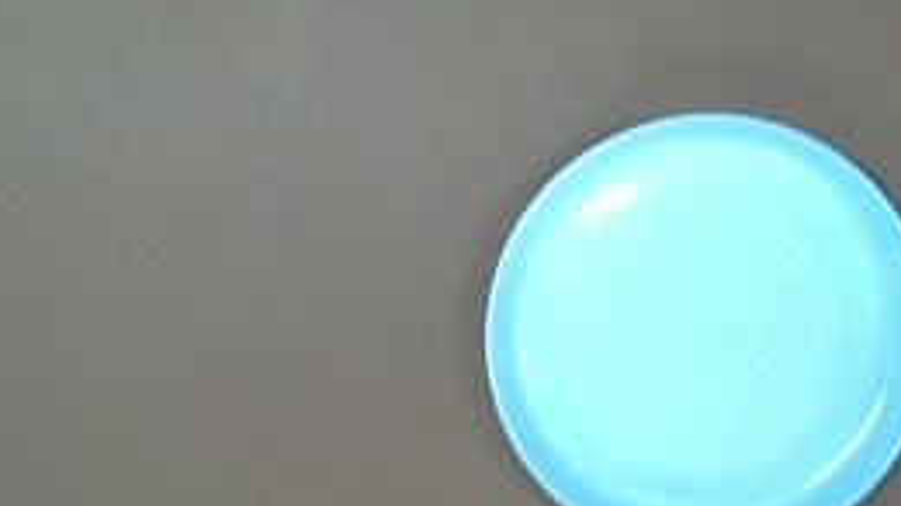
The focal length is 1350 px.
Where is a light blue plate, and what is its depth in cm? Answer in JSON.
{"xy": [708, 334], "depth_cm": 57.4}
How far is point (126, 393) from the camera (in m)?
0.622
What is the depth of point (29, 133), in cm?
60.9
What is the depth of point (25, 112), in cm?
60.8
